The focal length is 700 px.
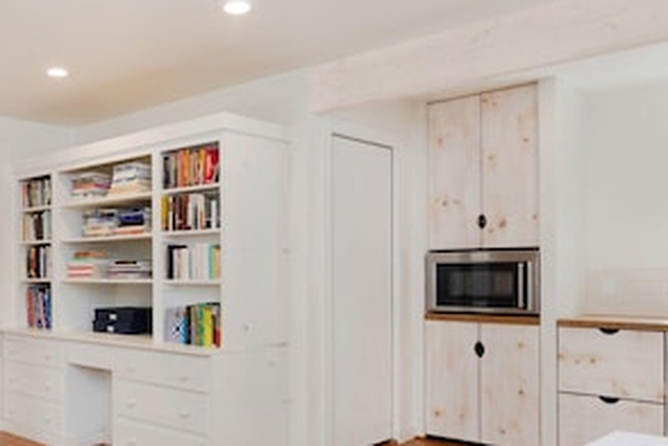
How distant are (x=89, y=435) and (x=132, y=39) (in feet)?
8.78

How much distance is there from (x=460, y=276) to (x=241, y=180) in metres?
1.86

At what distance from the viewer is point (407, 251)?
5.16m

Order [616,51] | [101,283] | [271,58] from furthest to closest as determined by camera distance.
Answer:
[101,283] → [271,58] → [616,51]

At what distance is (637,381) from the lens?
4.36 metres

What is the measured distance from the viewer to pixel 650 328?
14.2ft

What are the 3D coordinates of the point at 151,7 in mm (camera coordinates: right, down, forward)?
(-844, -971, 3186)

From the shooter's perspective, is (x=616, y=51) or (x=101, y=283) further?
(x=101, y=283)

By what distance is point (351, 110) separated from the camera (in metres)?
4.48

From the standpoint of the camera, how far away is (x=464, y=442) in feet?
16.2

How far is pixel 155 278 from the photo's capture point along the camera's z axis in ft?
13.5

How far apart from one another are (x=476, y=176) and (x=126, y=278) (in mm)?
2472

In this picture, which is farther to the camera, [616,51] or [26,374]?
[26,374]

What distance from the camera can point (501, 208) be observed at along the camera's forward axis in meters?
4.94

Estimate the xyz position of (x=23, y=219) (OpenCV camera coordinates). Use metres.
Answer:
(-2.38, -0.03, 5.04)

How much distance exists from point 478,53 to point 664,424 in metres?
2.39

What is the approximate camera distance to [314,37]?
3757 millimetres

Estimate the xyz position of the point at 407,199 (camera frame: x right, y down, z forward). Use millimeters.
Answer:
(490, -150, 5176)

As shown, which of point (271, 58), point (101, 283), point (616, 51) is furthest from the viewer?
point (101, 283)

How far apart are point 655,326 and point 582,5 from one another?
6.26 feet

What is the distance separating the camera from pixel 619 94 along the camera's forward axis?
204 inches

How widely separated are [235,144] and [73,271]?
5.43 ft
